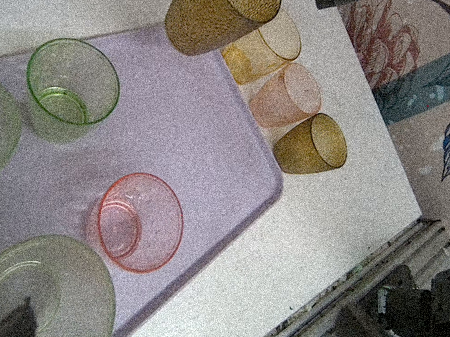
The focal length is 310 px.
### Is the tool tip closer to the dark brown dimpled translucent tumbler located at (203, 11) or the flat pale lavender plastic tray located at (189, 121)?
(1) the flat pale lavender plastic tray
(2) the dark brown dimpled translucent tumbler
(2) the dark brown dimpled translucent tumbler

